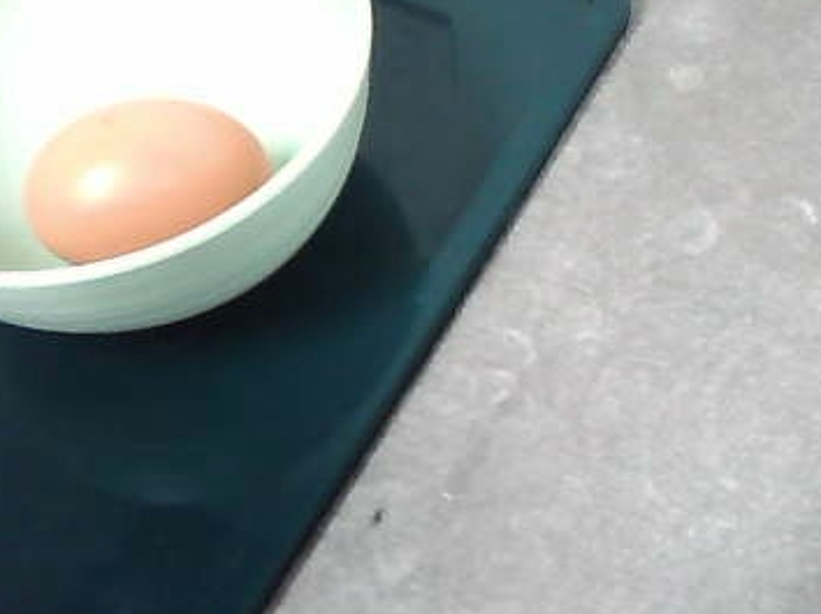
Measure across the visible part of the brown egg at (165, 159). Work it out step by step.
True size ≈ 5.8 cm
Edges: (27, 219), (245, 126)
Size in pixels = sqrt((245 - 27)^2 + (219 - 126)^2) = 237 px
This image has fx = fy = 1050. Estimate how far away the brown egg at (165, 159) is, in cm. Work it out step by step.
Depth = focal length * true size / size in pixels = 1050 * 5.8 / 237 = 25.7 cm
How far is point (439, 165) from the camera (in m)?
0.30
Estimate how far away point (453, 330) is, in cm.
27.6
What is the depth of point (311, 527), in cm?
24.8
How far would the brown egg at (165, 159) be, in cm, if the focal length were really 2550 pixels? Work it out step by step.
Depth = focal length * true size / size in pixels = 2550 * 5.8 / 237 = 62.4 cm
